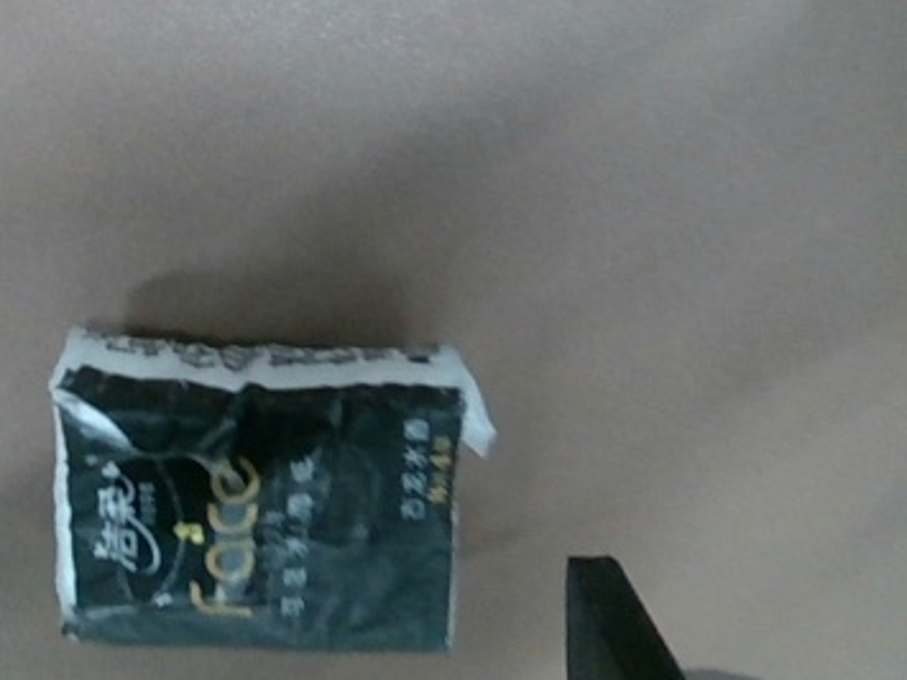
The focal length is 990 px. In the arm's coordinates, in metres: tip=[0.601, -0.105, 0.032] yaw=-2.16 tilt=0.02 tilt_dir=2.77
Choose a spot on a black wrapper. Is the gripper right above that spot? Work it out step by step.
Black wrapper: pixel (259, 492)
Going straight down, the gripper lands at: (283, 536)
Error right in the image ~ -0.004 m
Error up in the image ~ 0.008 m
Image right, in the arm's axes = (cos(yaw), sin(yaw)) = (cos(-2.16), sin(-2.16)) = (-0.556, -0.831)
Image up, in the arm's axes = (-sin(yaw), cos(yaw)) = (0.831, -0.556)
Move = error right * image right + error up * image up = -0.004 * (-0.556, -0.831) + 0.008 * (0.831, -0.556) = (0.009, -0.001) m
New position = tip + move = (0.601, -0.105) + (0.009, -0.001) = (0.610, -0.106) m
Length of the move = sqrt(0.009**2 + (-0.001)**2) = 0.009 m
Lined up (within 0.02 m)? 0.009 < 0.02, so yes
